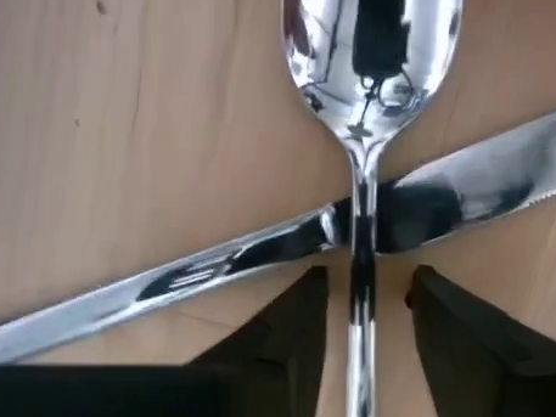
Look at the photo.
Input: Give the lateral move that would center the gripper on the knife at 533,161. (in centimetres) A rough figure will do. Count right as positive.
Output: +4
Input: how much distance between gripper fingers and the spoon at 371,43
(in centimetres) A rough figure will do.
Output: 6
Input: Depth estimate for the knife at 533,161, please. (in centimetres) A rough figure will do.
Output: 10
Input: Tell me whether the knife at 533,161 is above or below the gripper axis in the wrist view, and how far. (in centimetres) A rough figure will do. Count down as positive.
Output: -4
